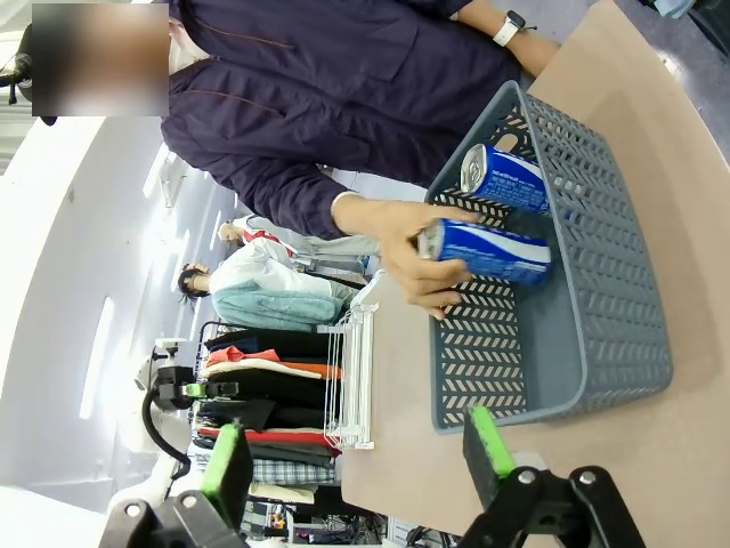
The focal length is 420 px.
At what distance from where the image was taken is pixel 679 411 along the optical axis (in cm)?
28.4

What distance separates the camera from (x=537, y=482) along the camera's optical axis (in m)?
0.090

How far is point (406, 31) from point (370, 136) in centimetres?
18.8

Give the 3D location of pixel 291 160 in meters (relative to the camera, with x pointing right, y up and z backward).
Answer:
(-0.120, 0.225, -0.712)

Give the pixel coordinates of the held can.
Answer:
(497,250)

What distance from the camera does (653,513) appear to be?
0.908 feet

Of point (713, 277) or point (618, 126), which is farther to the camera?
point (618, 126)

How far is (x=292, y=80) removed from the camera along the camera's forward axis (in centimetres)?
60.7

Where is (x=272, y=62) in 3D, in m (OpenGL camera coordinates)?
(-0.137, 0.354, -0.582)

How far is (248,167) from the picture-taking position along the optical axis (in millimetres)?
698

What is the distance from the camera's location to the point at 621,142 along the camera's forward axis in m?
0.423

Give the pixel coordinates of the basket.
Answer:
(615,331)

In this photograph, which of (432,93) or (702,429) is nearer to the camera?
(702,429)

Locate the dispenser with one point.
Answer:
[347, 378]

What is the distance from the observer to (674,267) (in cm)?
32.2

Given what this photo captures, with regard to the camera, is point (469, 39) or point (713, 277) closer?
point (713, 277)

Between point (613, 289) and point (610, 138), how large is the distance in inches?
9.99

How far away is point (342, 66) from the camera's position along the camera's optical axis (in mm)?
586

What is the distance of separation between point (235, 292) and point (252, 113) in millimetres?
1265

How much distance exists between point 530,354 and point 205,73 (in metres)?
0.656
